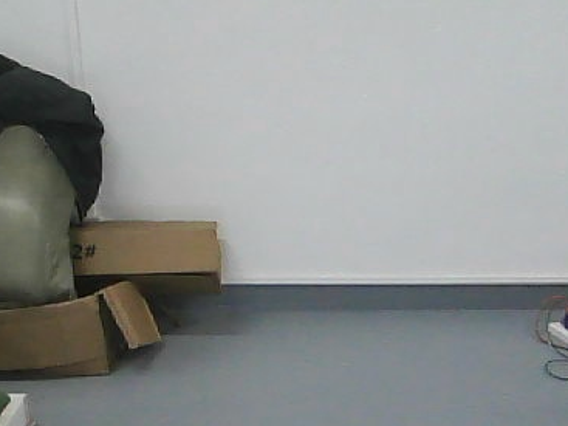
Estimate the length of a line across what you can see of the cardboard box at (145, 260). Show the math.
Real size ≈ 23.4 cm
Edges: (145, 222), (145, 292)
Apparent size = 292 - 222 = 70 px
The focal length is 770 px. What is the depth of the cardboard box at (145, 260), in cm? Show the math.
Distance = focal length × real size / apparent size = 770 × 23.4 / 70 = 257.4 cm
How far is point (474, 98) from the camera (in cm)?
256.5
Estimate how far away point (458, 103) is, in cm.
256.9
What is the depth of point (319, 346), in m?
2.52
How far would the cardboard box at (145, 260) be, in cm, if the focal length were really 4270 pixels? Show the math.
Distance = focal length × real size / apparent size = 4270 × 23.4 / 70 = 1427.4 cm
